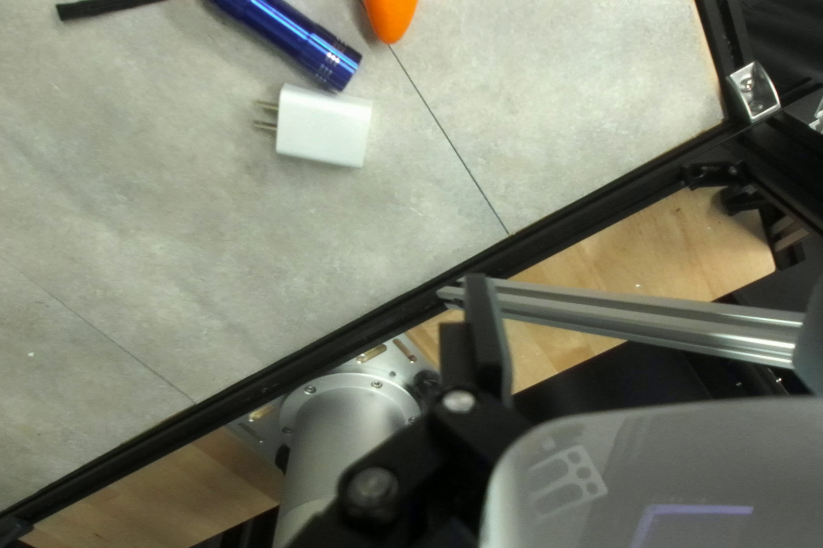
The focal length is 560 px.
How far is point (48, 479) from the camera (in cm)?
51.6
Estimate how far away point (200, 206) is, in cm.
37.5
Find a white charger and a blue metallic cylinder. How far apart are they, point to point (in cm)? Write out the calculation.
White charger: pixel (320, 127), depth ≈ 32.5 cm
Blue metallic cylinder: pixel (316, 49), depth ≈ 30.6 cm
Offset across the image ≈ 3.7 cm
Depth offset = 32.5 − 30.6 = 1.9 cm
Straight-line distance = √(offset across the image² + depth offset²) = √(3.7² + 1.9²) = 4.2 cm
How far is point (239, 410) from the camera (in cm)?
46.1
